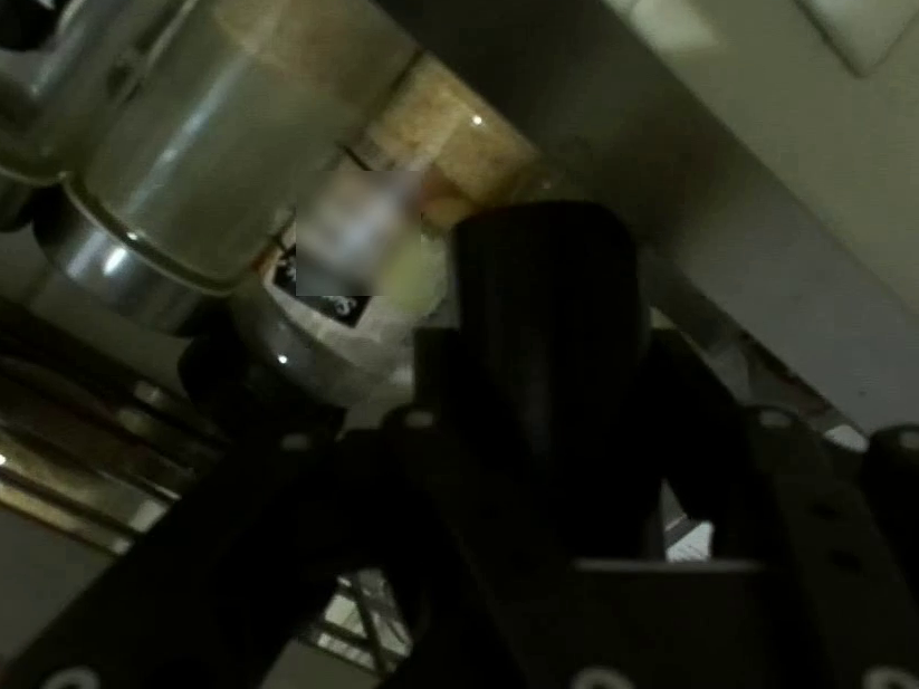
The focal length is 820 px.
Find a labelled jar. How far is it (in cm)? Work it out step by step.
Position in the image: (280, 65)
Edge pixels: (145, 79), (305, 194)
Size in the image = sqrt((305 - 145)^2 + (194 - 79)^2) = 197 px
Actual size ≈ 4.0 cm
Depth = focal length * actual size / size in the image = 820 * 4.0 / 197 = 16.6 cm
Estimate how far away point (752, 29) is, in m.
0.235
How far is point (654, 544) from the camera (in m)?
0.140
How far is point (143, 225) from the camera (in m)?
0.164
